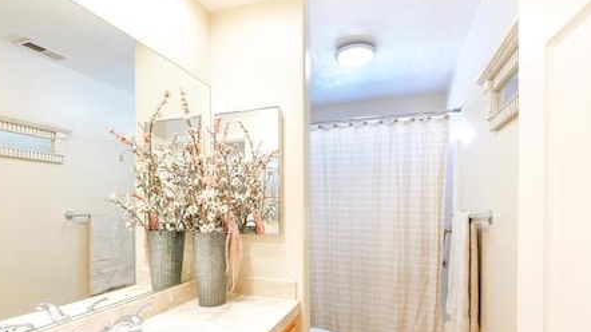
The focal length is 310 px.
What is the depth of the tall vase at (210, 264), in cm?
148.9
